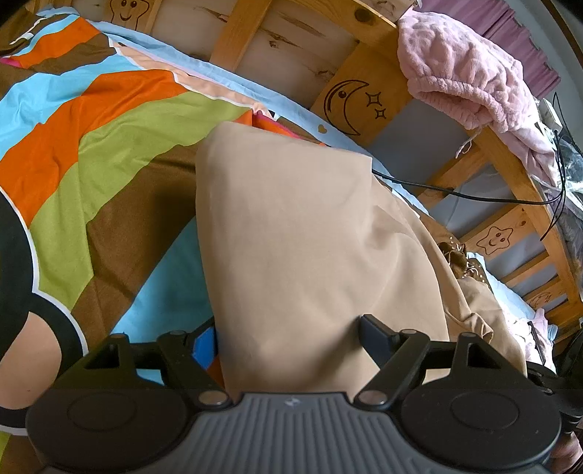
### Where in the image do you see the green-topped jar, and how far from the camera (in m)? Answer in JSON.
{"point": null, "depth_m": null}

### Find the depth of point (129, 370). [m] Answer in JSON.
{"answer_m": 0.062}

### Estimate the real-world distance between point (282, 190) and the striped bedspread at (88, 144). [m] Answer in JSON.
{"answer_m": 0.192}

